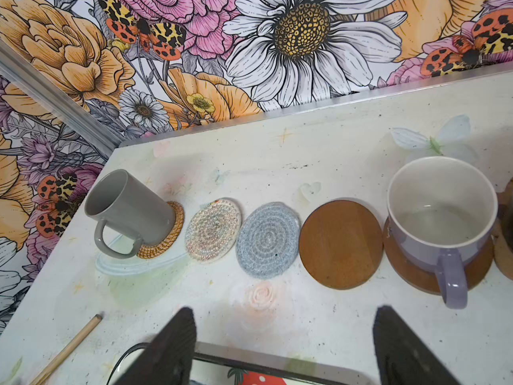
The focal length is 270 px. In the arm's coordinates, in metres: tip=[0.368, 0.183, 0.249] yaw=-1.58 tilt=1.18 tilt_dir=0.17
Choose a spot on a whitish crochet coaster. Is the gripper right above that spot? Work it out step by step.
Whitish crochet coaster: pixel (216, 222)
Where the gripper would land: (372, 370)
Offset right in the picture ≈ -0.216 m
Offset up in the picture ≈ 0.195 m
Picture right, in the arm's axes = (cos(yaw), sin(yaw)) = (cos(-1.58), sin(-1.58)) = (-0.009, -1.000)
Picture up, in the arm's axes = (-sin(yaw), cos(yaw)) = (1.000, -0.009)
Move = offset right · picture right + offset up · picture up = -0.216 · (-0.009, -1.000) + 0.195 · (1.000, -0.009) = (0.197, 0.214) m
New position = tip + move = (0.368, 0.183) + (0.197, 0.214) = (0.565, 0.397) m
Length of the move = √(0.197² + 0.214²) = 0.291 m
Lined up (within 0.02 m)? 0.291 ≥ 0.02, so no
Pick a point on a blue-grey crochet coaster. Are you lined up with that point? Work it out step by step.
Blue-grey crochet coaster: pixel (269, 234)
Where the gripper would land: (372, 370)
Offset right in the picture ≈ -0.117 m
Offset up in the picture ≈ 0.157 m
Picture right, in the arm's axes = (cos(yaw), sin(yaw)) = (cos(-1.58), sin(-1.58)) = (-0.009, -1.000)
Picture up, in the arm's axes = (-sin(yaw), cos(yaw)) = (1.000, -0.009)
Move = offset right · picture right + offset up · picture up = -0.117 · (-0.009, -1.000) + 0.157 · (1.000, -0.009) = (0.158, 0.116) m
New position = tip + move = (0.368, 0.183) + (0.158, 0.116) = (0.526, 0.299) m
Length of the move = √(0.158² + 0.116²) = 0.196 m
Lined up (within 0.02 m)? 0.196 ≥ 0.02, so no
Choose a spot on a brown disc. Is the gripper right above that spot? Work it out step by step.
Brown disc: pixel (340, 234)
Where the gripper would land: (372, 370)
Offset right in the picture ≈ -0.012 m
Offset up in the picture ≈ 0.135 m
Picture right, in the arm's axes = (cos(yaw), sin(yaw)) = (cos(-1.58), sin(-1.58)) = (-0.009, -1.000)
Picture up, in the arm's axes = (-sin(yaw), cos(yaw)) = (1.000, -0.009)
Move = offset right · picture right + offset up · picture up = -0.012 · (-0.009, -1.000) + 0.135 · (1.000, -0.009) = (0.135, 0.011) m
New position = tip + move = (0.368, 0.183) + (0.135, 0.011) = (0.503, 0.194) m
Length of the move = √(0.135² + 0.011²) = 0.135 m
Lined up (within 0.02 m)? 0.135 ≥ 0.02, so no
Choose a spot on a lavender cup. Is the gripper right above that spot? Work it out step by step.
Lavender cup: pixel (441, 195)
Where the gripper would land: (372, 370)
Offset right in the picture ≈ 0.111 m
Offset up in the picture ≈ 0.144 m
Picture right, in the arm's axes = (cos(yaw), sin(yaw)) = (cos(-1.58), sin(-1.58)) = (-0.009, -1.000)
Picture up, in the arm's axes = (-sin(yaw), cos(yaw)) = (1.000, -0.009)
Move = offset right · picture right + offset up · picture up = 0.111 · (-0.009, -1.000) + 0.144 · (1.000, -0.009) = (0.143, -0.112) m
New position = tip + move = (0.368, 0.183) + (0.143, -0.112) = (0.511, 0.071) m
Length of the move = √(0.143² + (-0.112)²) = 0.182 m
Lined up (within 0.02 m)? 0.182 ≥ 0.02, so no
